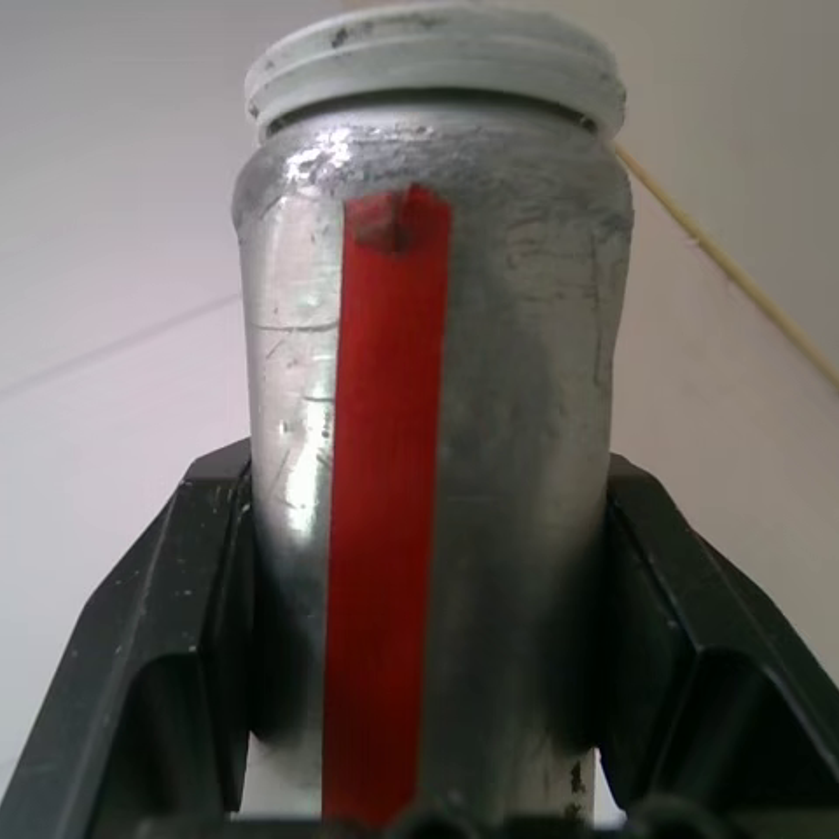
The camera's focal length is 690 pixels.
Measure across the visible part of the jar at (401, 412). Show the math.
Real size ~ 3.6 cm
Endpoints: (250, 415), (610, 410)
Size in the image = sqrt((610 - 250)**2 + (415 - 410)**2) = 360 px
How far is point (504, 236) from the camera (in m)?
0.061
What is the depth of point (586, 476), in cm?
6.7
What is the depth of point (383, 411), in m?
0.061
